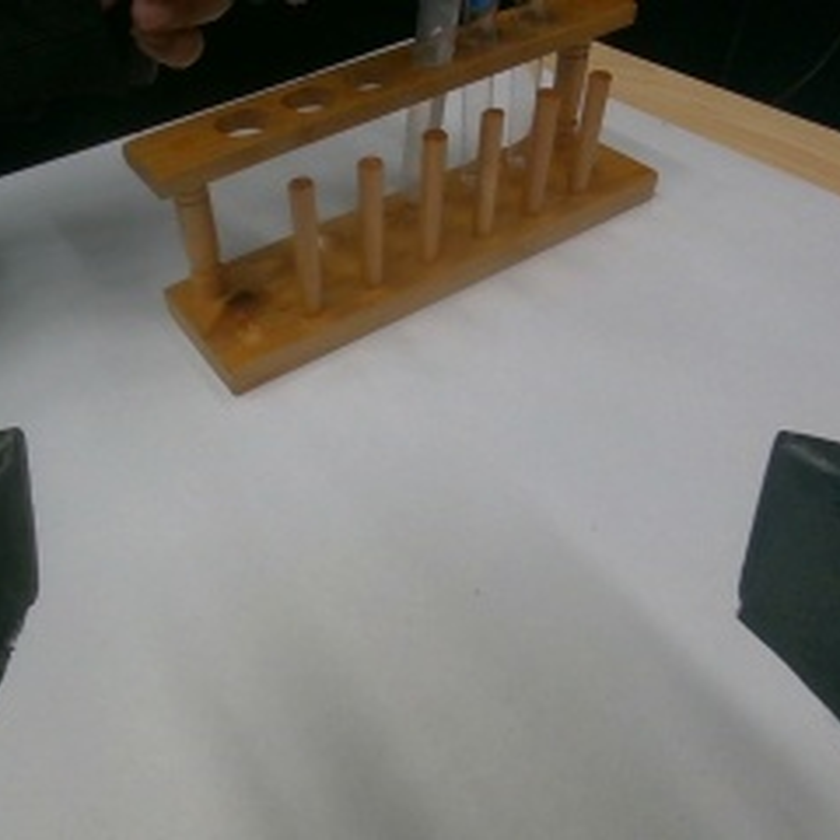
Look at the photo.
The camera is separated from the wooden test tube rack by 32.1 centimeters.
